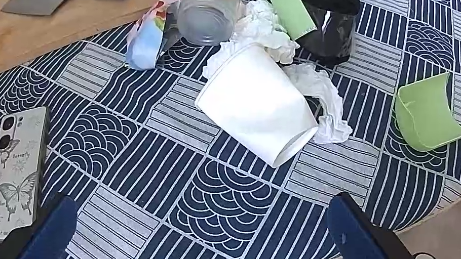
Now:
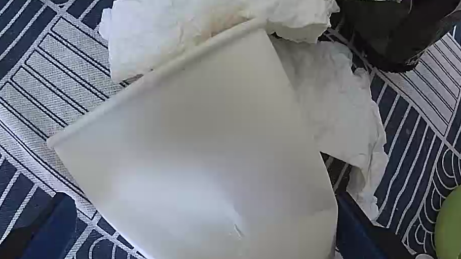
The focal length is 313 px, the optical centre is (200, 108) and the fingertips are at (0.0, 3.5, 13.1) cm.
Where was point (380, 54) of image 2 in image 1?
[324, 56]
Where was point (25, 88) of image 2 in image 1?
[168, 104]
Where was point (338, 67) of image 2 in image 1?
[306, 69]
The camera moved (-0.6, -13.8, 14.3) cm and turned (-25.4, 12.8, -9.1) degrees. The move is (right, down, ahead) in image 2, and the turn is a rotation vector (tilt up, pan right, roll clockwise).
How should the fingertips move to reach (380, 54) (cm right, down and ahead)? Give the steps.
In image 1: (324, 56)
Lens distortion: large, but it has little effect on this depth
Without the rotation = (324, 56) rotated by (25.4, -12.8, 9.1) degrees = (281, -80)
Shift in y = -80 - 54 = -134 px
Pixels from centre = -80 - 108 = -188 px
Depth = (focal length * move down - pixels from centre * move ahead) / shift = (313 * (-13.8) - (-188) * 14.3) / (-134) = (-4319.4 - (-2688.4)) / (-134) = -1631 / (-134) = 12.2 cm
Right of the camera ~ 8.1 cm
Down from the camera ~ -2.4 cm
Offset = (right, down, depth) - fingertips = (8.1, -2.4, 12.2) - (0.0, 3.5, 13.1) = (8.1, -5.9, -0.9) cm
Between the fingers? no
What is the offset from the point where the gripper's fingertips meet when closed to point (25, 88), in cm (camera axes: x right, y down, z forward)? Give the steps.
In image 1: (168, 104)
Lens distortion: large, but it has little effect on this depth
Without the rotation = (168, 104) rotated by (25.4, -12.8, 9.1) degrees = (99, -63)
Shift in y = -63 - 88 = -151 px
Pixels from centre = -63 - 108 = -171 px
Depth = (focal length * move down - pixels from centre * move ahead) / shift = (313 * (-13.8) - (-171) * 14.3) / (-151) = (-4319.4 - (-2445.3)) / (-151) = -1874.1 / (-151) = 12.4 cm
Right of the camera ~ -7.8 cm
Down from the camera ~ -0.9 cm
Offset = (right, down, depth) - fingertips = (-7.8, -0.9, 12.4) - (0.0, 3.5, 13.1) = (-7.8, -4.4, -0.7) cm
Between the fingers? no
